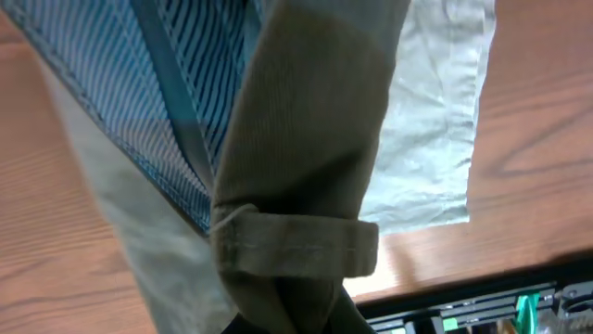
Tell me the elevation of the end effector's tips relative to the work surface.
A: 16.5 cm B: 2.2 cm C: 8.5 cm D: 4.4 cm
A
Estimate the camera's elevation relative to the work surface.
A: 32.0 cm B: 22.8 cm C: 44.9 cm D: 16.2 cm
B
